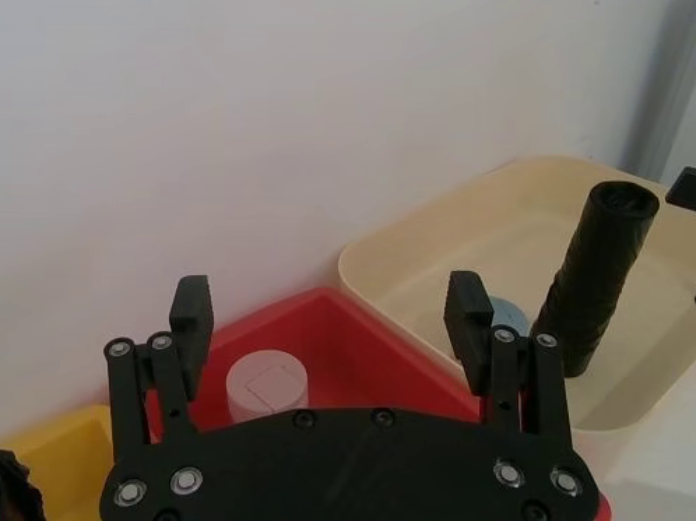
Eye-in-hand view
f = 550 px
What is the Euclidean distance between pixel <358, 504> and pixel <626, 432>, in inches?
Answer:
Around 11.5 inches.
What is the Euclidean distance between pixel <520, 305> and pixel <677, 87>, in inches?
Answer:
Around 22.4 inches.
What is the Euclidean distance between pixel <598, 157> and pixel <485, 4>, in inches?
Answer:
Around 17.3 inches.
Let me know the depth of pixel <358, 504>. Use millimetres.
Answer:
Maybe 102 millimetres.
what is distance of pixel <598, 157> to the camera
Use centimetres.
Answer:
Pixel <598, 157> sits about 83.4 centimetres away.
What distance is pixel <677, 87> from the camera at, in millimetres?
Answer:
Maybe 880 millimetres.
